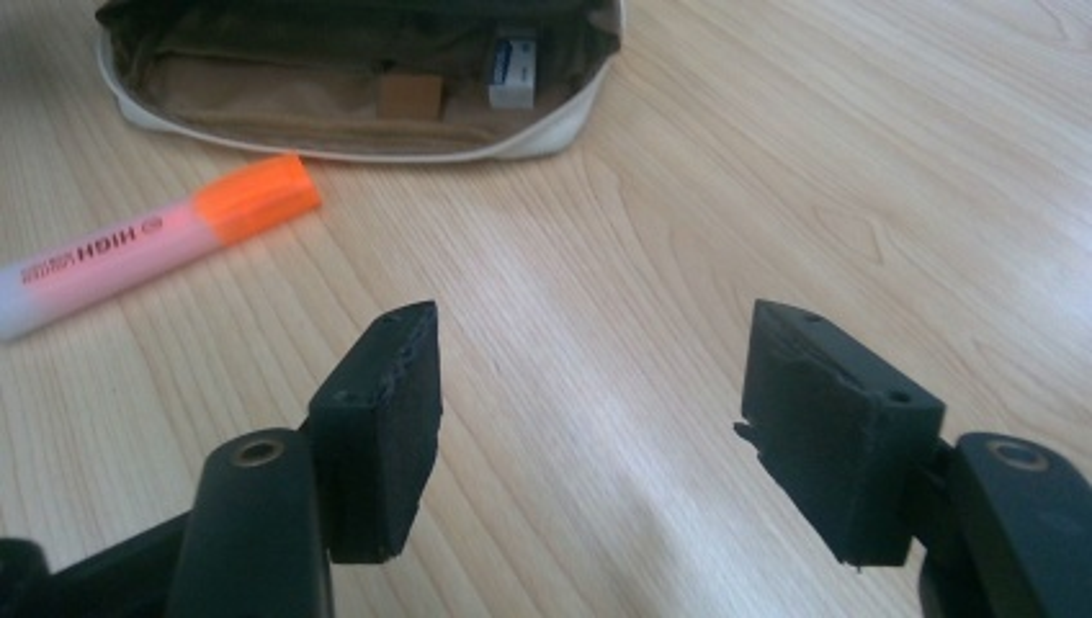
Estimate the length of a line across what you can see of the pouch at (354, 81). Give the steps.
Real span ≈ 20.2 cm
Opposite edges: (106, 81), (601, 81)
Apparent span = 601 - 106 = 495 px
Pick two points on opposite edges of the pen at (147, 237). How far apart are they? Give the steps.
Real span ≈ 2.1 cm
Opposite edges: (138, 217), (162, 272)
Apparent span = sqrt((162 - 138)^2 + (272 - 217)^2) = 60 px
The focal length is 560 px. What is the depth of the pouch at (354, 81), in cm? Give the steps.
Distance = focal length * real span / apparent span = 560 * 20.2 / 495 = 22.9 cm
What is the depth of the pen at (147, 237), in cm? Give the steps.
Distance = focal length * real span / apparent span = 560 * 2.1 / 60 = 19.6 cm
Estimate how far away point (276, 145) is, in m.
0.221
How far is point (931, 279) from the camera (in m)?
0.194
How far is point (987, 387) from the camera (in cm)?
17.4
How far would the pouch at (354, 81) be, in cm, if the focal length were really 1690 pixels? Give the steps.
Distance = focal length * real span / apparent span = 1690 * 20.2 / 495 = 69.0 cm
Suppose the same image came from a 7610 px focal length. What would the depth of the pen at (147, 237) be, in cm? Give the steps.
Distance = focal length * real span / apparent span = 7610 * 2.1 / 60 = 266.4 cm
